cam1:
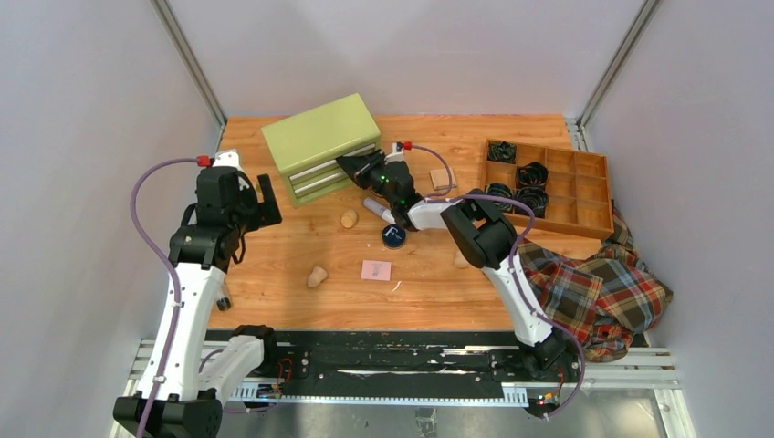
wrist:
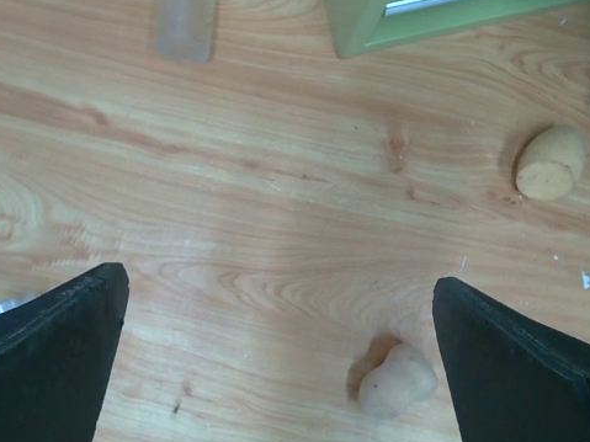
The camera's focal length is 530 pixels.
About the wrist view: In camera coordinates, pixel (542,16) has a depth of 15.5 inches.
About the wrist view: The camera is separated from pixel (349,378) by 14.7 inches.
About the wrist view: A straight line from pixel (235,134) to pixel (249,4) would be 3.7 inches long.
